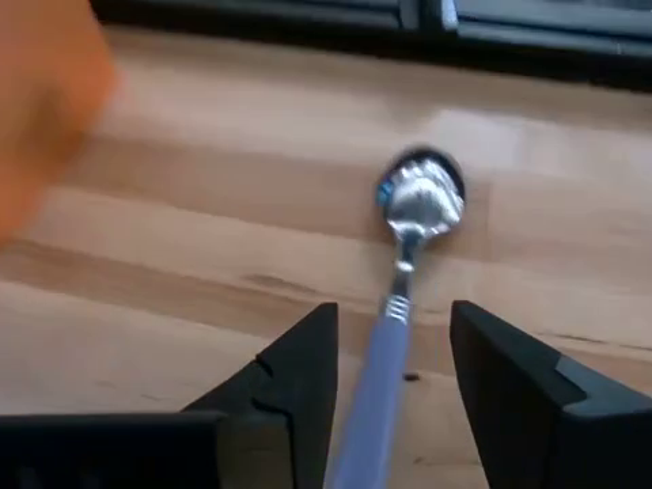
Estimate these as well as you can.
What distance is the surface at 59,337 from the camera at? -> ~17.0 centimetres
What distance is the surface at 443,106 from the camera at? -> ~19.9 centimetres
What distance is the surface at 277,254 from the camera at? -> ~17.6 centimetres
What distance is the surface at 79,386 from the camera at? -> ~16.1 centimetres
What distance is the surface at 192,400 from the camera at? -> ~15.5 centimetres
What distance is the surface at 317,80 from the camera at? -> ~21.3 centimetres
